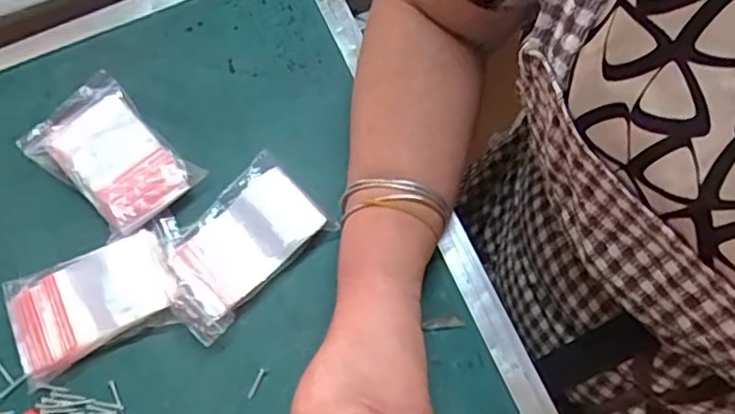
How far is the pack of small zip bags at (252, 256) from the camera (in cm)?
40.3
